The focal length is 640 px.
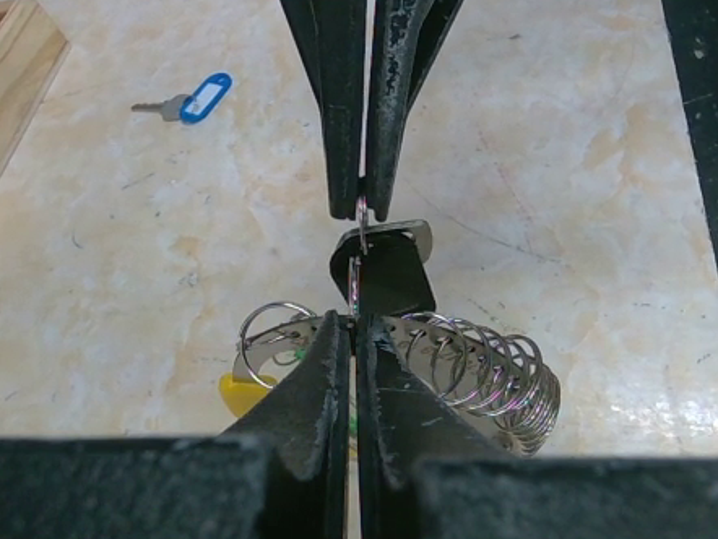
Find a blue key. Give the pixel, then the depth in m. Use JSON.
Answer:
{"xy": [195, 101], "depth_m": 0.442}

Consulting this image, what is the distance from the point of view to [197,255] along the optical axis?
367 millimetres

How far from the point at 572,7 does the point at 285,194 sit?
21.3 centimetres

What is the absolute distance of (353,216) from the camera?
0.139 meters

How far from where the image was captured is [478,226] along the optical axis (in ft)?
1.063

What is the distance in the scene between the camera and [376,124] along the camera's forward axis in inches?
5.01

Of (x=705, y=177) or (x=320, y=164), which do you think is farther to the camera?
(x=320, y=164)

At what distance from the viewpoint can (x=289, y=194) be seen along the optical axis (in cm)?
37.3

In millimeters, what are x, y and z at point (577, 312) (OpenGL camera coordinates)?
(97, -19, -284)

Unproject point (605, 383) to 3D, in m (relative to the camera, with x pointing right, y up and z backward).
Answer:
(0.102, -0.047, -0.265)

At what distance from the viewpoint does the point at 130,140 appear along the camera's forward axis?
445 millimetres

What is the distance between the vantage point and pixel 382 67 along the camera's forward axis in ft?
0.400

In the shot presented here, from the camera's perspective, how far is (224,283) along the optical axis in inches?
13.81

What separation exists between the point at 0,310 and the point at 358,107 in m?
0.349

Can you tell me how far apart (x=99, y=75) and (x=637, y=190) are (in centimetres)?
41.3

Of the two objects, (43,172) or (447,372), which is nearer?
(447,372)

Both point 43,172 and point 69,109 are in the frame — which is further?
point 69,109

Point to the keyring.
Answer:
(475,375)

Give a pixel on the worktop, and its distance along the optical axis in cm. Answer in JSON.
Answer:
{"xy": [556, 103], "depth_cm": 35.2}

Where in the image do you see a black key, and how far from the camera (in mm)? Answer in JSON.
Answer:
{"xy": [393, 284], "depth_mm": 157}

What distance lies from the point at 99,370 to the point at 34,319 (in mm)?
69
